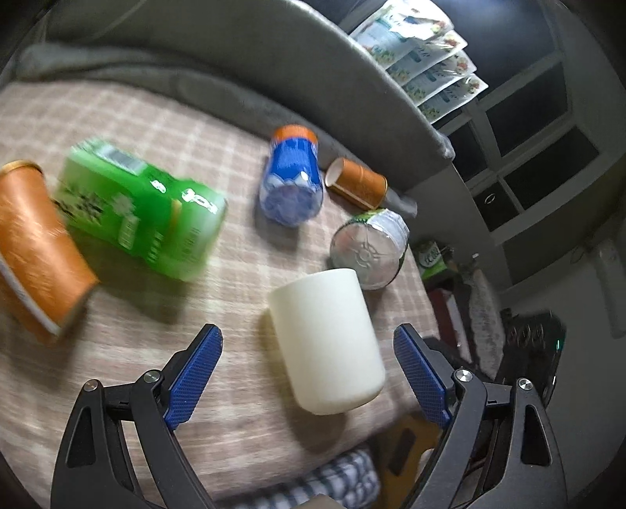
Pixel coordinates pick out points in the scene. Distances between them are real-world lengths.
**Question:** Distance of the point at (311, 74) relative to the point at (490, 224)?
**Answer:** approx. 2.082 meters

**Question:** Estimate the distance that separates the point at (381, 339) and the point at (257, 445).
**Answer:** approx. 0.202 meters

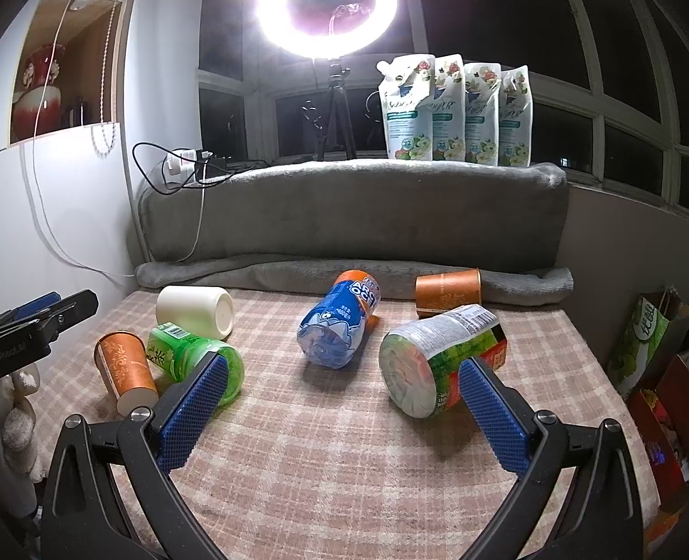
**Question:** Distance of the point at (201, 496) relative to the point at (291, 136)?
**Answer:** approx. 1.310 meters

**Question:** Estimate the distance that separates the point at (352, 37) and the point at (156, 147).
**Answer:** approx. 0.547 meters

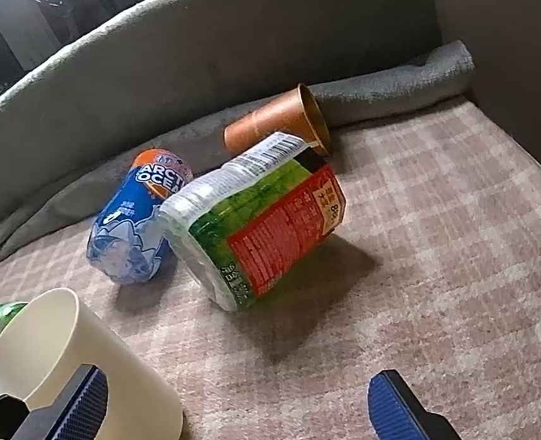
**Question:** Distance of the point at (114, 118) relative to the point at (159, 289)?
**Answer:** approx. 0.243 meters

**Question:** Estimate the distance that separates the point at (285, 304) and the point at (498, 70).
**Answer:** approx. 0.388 meters

